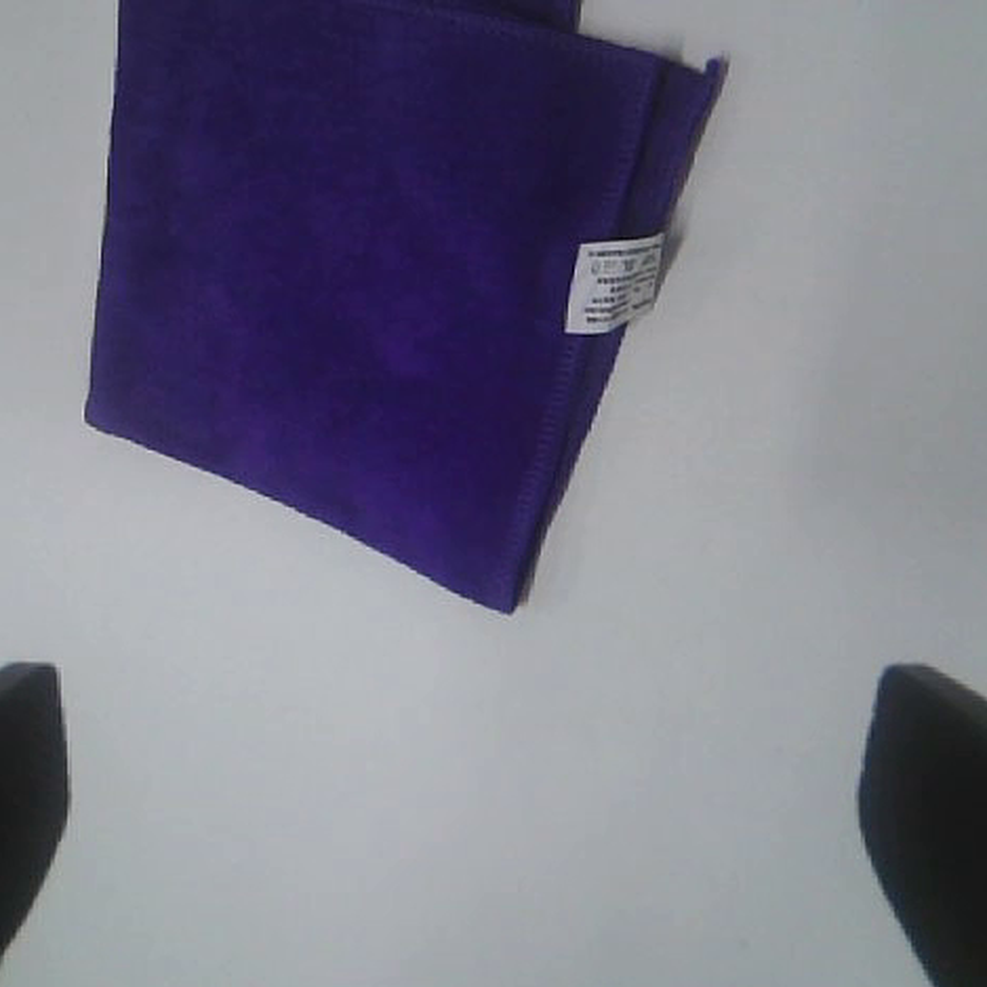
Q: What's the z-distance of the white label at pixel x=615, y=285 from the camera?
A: It's 28.6 cm away.
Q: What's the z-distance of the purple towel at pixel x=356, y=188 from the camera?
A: It's 32.5 cm away.
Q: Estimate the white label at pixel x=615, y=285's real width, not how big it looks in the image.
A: The white label at pixel x=615, y=285: about 2.3 cm.
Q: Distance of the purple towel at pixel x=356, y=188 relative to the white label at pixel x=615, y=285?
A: Best guess: 9.2 cm.
